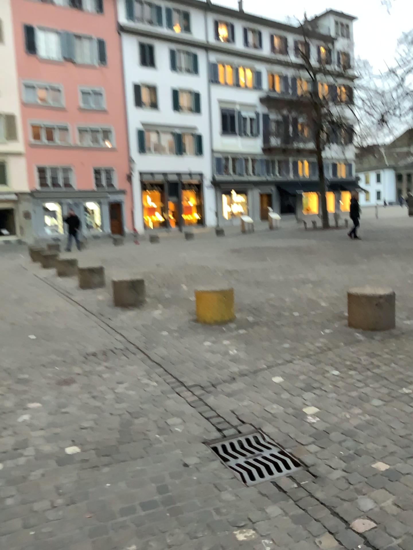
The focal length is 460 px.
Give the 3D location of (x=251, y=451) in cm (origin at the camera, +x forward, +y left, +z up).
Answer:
(264, -27, -105)

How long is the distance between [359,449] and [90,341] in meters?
3.12

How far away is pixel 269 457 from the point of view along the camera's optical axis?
2561 millimetres

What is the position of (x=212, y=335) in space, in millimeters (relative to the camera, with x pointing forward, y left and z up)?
(4840, -78, -700)

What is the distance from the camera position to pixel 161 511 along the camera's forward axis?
2.09 m

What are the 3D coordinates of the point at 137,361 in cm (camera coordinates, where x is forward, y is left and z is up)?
(428, 63, -86)

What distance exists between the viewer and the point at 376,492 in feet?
7.11

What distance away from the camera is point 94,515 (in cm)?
207

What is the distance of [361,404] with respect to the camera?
3.10 meters

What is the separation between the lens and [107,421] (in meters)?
3.03

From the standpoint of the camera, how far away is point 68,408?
3.24 m

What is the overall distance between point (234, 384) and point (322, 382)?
0.68 meters

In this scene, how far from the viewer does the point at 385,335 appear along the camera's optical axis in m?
4.49

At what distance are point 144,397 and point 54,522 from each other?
1.41 meters

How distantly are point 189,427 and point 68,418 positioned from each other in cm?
82

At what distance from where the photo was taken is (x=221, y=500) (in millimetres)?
2176
